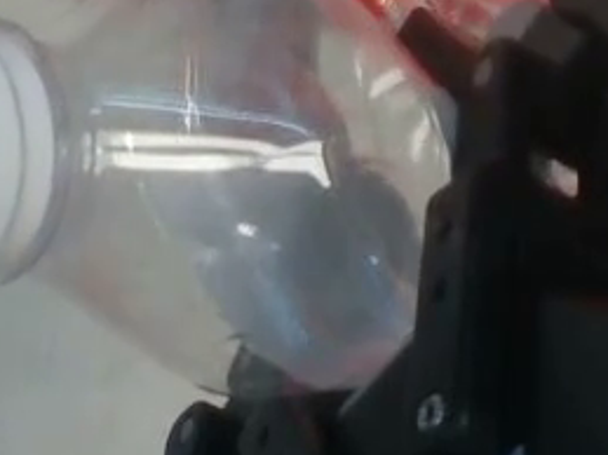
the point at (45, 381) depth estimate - 50.5 cm
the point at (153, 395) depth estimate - 51.4 cm
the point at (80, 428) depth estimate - 51.3 cm
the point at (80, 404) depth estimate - 51.0 cm
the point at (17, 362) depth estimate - 50.0 cm
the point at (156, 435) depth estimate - 52.0 cm
